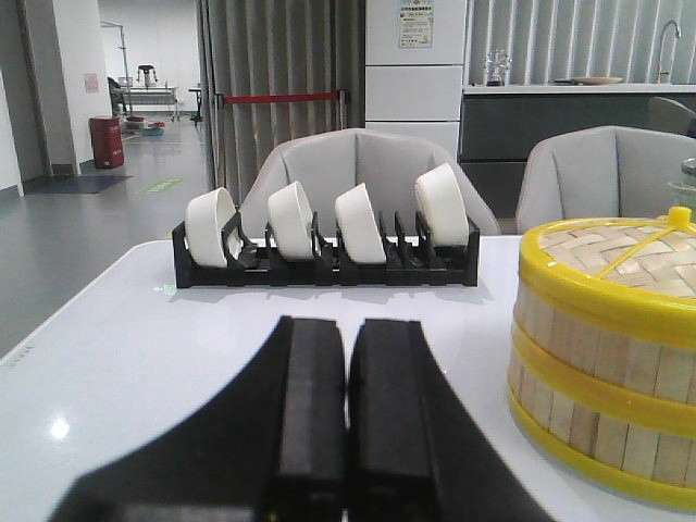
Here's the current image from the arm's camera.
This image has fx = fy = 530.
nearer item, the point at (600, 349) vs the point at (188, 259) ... the point at (600, 349)
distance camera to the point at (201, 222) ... 69.6cm
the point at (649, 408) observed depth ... 33.9cm
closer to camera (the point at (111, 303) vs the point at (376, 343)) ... the point at (376, 343)
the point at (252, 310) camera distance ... 64.9cm
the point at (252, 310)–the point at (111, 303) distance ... 18.0cm
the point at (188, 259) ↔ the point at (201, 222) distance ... 5.6cm
